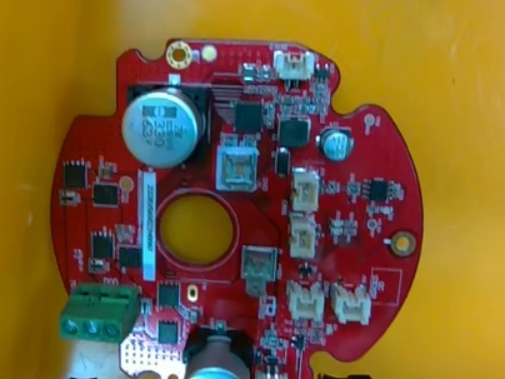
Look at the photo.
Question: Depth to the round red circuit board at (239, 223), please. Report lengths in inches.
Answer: ~4.7 in

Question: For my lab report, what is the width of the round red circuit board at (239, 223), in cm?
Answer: ~9.0 cm

